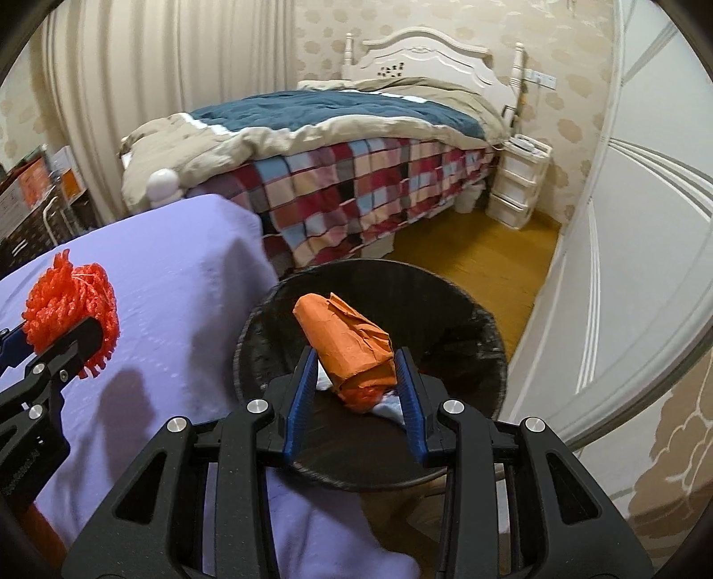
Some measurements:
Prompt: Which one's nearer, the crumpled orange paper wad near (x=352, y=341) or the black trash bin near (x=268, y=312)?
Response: the crumpled orange paper wad

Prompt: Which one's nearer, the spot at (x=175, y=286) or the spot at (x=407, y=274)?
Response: the spot at (x=175, y=286)

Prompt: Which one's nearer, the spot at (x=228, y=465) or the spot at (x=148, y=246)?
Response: the spot at (x=228, y=465)

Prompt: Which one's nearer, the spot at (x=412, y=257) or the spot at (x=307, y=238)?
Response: the spot at (x=307, y=238)

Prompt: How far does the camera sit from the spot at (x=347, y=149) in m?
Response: approx. 0.634 meters

